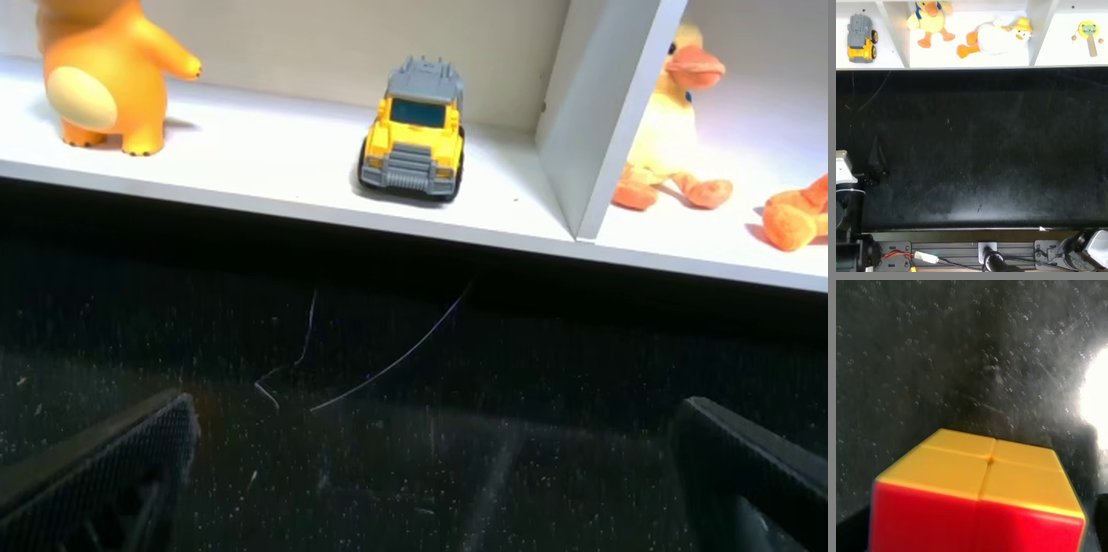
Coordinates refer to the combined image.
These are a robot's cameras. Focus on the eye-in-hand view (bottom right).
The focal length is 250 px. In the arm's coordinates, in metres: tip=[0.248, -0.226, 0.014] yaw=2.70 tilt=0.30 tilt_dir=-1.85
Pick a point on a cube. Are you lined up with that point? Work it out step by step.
Cube: at (982, 470)
Going straight down, the gripper lands at: (1007, 480)
Offset right in the picture ≈ -0.007 m
Offset up in the picture ≈ 0.020 m
Picture right, in the arm's axes = (cos(yaw), sin(yaw)) = (cos(2.70), sin(2.70)) = (-0.904, 0.427)
Picture up, in the arm's axes = (-sin(yaw), cos(yaw)) = (-0.427, -0.904)
Move = offset right * picture right + offset up * picture up = -0.007 * (-0.904, 0.427) + 0.020 * (-0.427, -0.904) = (-0.002, -0.021) m
Target = tip + move = (0.248, -0.226) + (-0.002, -0.021) = (0.246, -0.247) m
Length of the move = sqrt((-0.002)^2 + (-0.021)^2) = 0.021 m
Lined up (within 0.02 m)? 0.021 >= 0.02, so no
